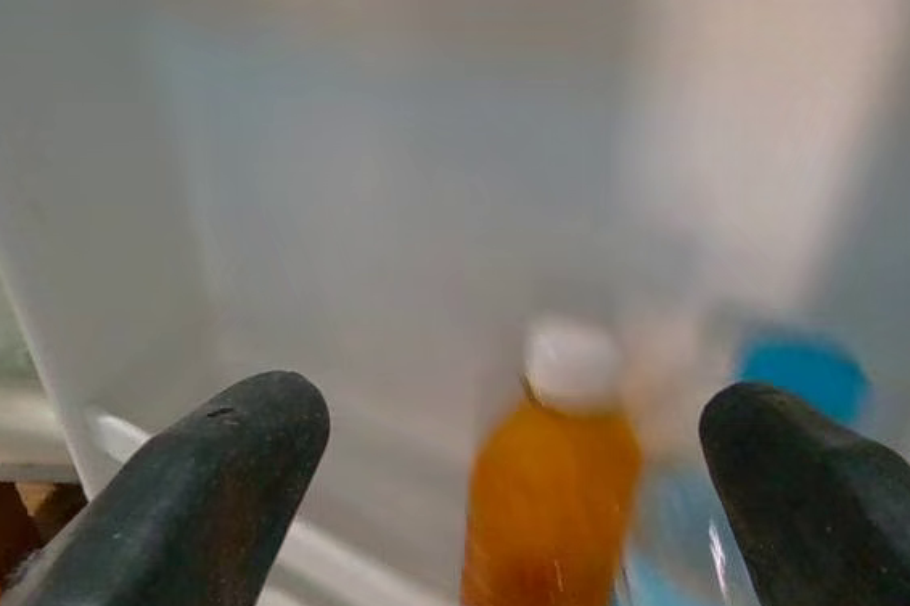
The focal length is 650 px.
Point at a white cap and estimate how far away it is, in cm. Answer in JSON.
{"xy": [573, 360], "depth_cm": 19.2}
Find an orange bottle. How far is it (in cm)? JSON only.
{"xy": [555, 470], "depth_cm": 19.7}
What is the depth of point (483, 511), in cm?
22.0
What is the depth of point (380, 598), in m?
0.232
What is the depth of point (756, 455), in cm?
8.7
